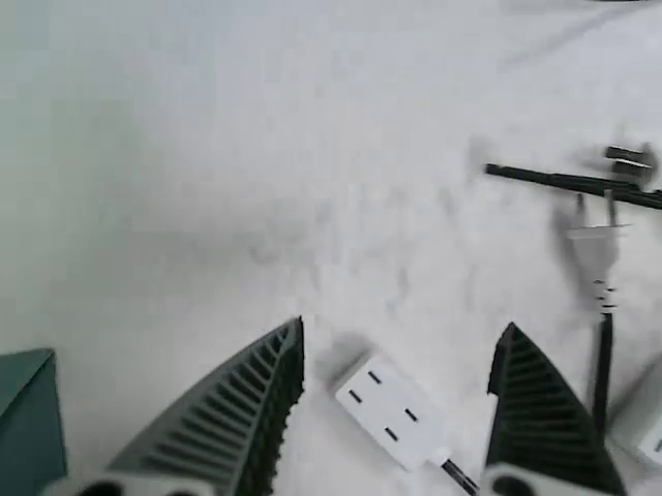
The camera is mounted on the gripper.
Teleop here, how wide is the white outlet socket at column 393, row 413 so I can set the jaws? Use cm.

3.1 cm

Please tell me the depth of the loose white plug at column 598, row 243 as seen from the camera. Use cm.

21.6 cm

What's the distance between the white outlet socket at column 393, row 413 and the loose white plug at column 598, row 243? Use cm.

12.3 cm

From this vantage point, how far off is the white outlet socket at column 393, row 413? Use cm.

21.5 cm

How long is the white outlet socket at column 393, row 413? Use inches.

2.3 in

